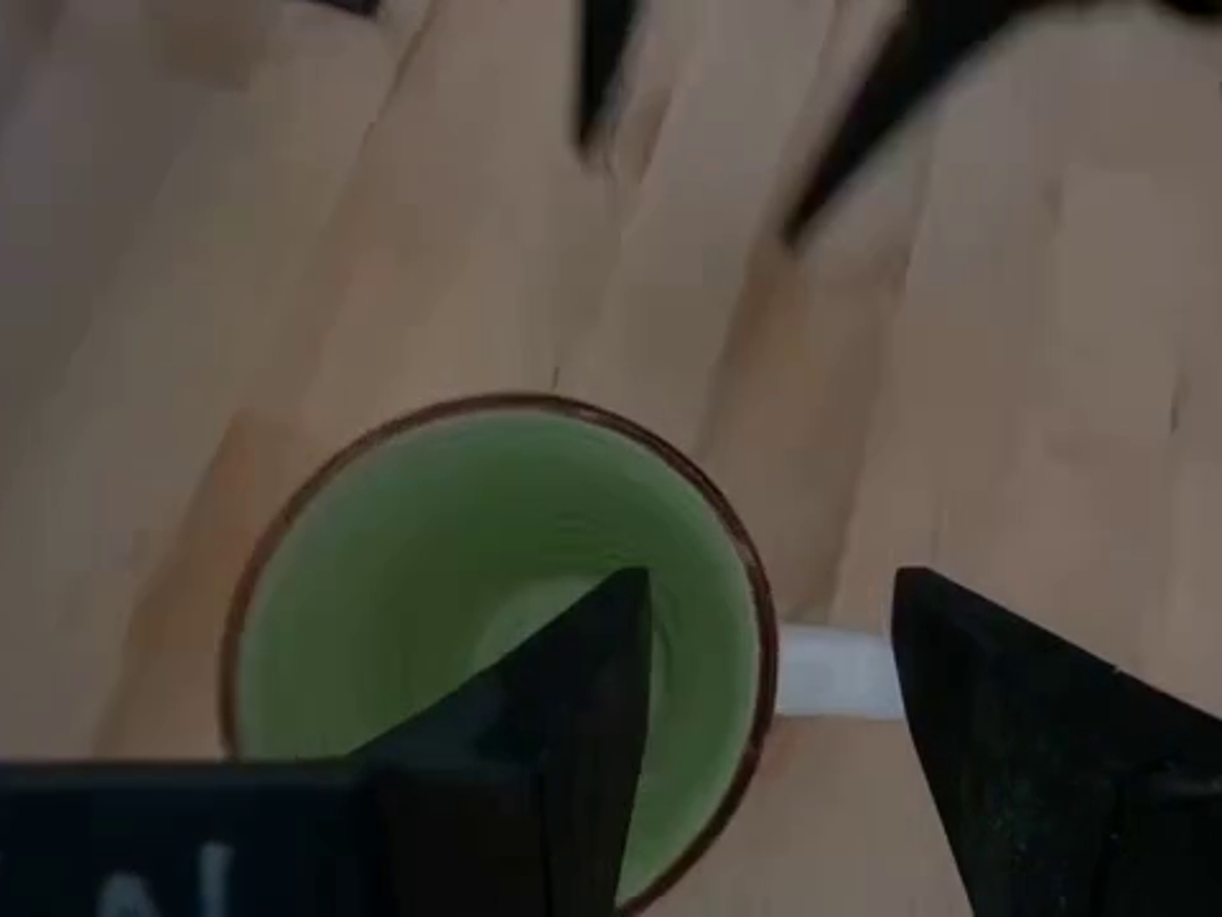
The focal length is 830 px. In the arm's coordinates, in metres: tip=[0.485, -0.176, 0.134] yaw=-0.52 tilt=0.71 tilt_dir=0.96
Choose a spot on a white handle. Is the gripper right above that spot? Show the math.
White handle: at (836, 666)
Where the gripper would land: (756, 641)
Error right in the picture ≈ 0.037 m
Error up in the picture ≈ 0.008 m (measured in the arm's xy plane; from this camera angle, the point appears below the landing spot)
Picture right, in the arm's axes = (cos(yaw), sin(yaw)) = (cos(-0.52), sin(-0.52)) = (0.868, -0.497)
Picture up, in the arm's axes = (-sin(yaw), cos(yaw)) = (0.497, 0.868)
Move = error right * picture right + error up * picture up = 0.037 * (0.868, -0.497) + 0.008 * (0.497, 0.868) = (0.036, -0.011) m
Goal = tip + move = (0.485, -0.176) + (0.036, -0.011) = (0.521, -0.187) m
Length of the move = sqrt(0.036^2 + (-0.011)^2) = 0.038 m
Lined up (within 0.02 m)? 0.038 >= 0.02, so no
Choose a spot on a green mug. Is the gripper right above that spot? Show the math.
Green mug: at (507, 495)
Where the gripper would land: (756, 641)
Error right in the picture ≈ -0.043 m
Error up in the picture ≈ 0.026 m
Picture right, in the arm's axes = (cos(yaw), sin(yaw)) = (cos(-0.52), sin(-0.52)) = (0.868, -0.497)
Picture up, in the arm's axes = (-sin(yaw), cos(yaw)) = (0.497, 0.868)
Move = error right * picture right + error up * picture up = -0.043 * (0.868, -0.497) + 0.026 * (0.497, 0.868) = (-0.024, 0.044) m
Goal = tip + move = (0.485, -0.176) + (-0.024, 0.044) = (0.461, -0.132) m
Length of the move = sqrt((-0.024)^2 + 0.044^2) = 0.050 m
Lined up (within 0.02 m)? 0.050 >= 0.02, so no
